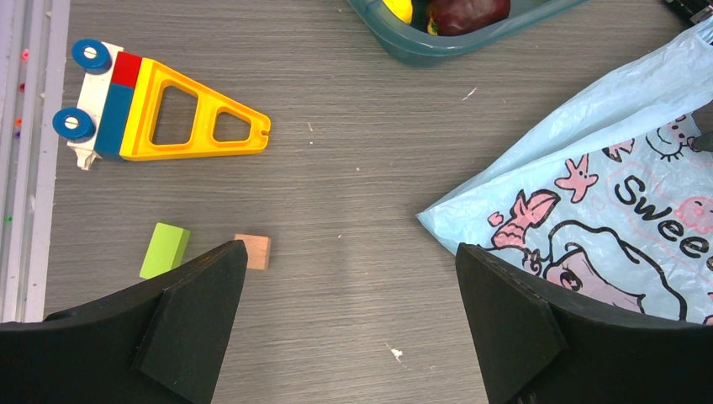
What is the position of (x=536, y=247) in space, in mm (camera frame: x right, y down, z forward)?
(186, 45, 372)

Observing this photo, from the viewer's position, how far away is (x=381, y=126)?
395mm

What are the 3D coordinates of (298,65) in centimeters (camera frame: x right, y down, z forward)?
(-6.4, -15.0, 39.5)

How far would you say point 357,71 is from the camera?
402 mm

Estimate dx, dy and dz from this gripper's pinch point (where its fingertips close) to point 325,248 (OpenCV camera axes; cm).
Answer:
(-2.8, 2.8, 21.6)

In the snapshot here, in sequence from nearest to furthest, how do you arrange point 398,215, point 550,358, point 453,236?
point 550,358 → point 453,236 → point 398,215

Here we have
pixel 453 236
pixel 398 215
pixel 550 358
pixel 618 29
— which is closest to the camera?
pixel 550 358

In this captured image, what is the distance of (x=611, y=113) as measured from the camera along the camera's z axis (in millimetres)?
383

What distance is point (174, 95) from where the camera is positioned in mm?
369

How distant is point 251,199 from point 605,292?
375 millimetres

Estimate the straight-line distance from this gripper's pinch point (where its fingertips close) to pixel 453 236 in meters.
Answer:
0.224

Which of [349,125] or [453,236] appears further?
[349,125]

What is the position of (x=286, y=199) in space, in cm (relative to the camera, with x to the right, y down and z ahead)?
(-7.1, -0.3, 36.8)

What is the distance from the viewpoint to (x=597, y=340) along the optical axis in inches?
2.48

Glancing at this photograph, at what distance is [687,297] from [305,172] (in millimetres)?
407

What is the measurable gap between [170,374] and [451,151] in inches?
14.19

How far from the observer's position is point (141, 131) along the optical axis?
0.333 meters

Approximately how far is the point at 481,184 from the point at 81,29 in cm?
43.7

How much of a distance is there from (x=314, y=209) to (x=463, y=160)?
172 mm

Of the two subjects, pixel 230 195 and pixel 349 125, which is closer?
pixel 230 195

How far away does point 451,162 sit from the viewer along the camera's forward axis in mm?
399

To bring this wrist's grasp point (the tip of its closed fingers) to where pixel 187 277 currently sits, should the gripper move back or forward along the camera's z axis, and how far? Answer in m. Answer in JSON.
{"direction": "back", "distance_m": 0.049}

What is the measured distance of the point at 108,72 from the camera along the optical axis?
1.057ft

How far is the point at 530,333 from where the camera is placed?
0.285ft

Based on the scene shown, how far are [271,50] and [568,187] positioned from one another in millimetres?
354

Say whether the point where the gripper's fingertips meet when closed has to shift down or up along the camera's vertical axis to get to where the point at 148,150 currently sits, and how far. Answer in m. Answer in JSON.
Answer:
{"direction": "up", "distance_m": 0.066}

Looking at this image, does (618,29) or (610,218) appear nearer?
(610,218)
